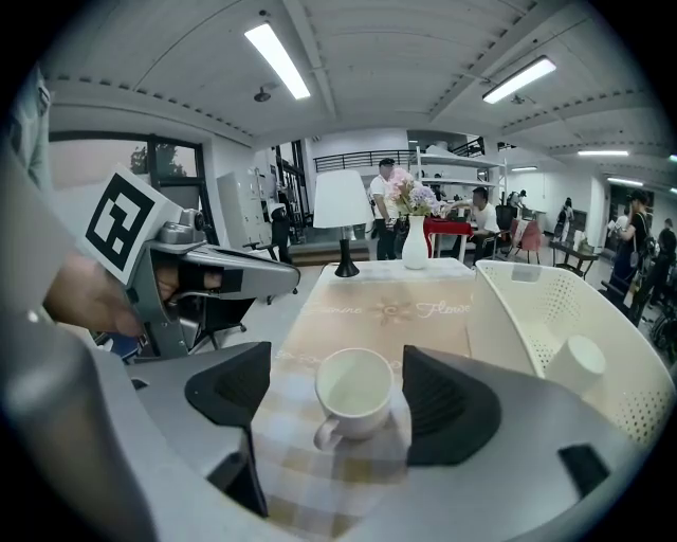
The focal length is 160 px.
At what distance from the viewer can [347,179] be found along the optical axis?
45.4cm

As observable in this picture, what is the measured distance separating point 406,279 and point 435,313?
187 mm

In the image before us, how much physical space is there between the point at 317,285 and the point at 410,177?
0.49 metres

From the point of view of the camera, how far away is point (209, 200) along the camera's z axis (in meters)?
2.17

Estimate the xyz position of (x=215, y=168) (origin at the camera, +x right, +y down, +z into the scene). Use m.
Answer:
(-2.026, -1.653, 1.975)

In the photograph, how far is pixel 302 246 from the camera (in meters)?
3.62

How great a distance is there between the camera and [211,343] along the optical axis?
4.198 feet

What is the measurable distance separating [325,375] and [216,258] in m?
0.15

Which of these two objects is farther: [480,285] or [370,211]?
[370,211]

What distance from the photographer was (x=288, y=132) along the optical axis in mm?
2758

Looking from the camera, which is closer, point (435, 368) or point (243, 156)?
point (435, 368)

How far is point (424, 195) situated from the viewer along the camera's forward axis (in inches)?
17.73

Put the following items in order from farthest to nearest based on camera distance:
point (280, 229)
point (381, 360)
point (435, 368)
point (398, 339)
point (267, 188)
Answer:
1. point (267, 188)
2. point (280, 229)
3. point (398, 339)
4. point (381, 360)
5. point (435, 368)

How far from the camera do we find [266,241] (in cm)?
281.9

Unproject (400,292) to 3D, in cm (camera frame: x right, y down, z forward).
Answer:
(18.2, 6.9, 45.2)

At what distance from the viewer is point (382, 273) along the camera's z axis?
1.918 ft

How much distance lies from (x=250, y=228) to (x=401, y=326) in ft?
9.02

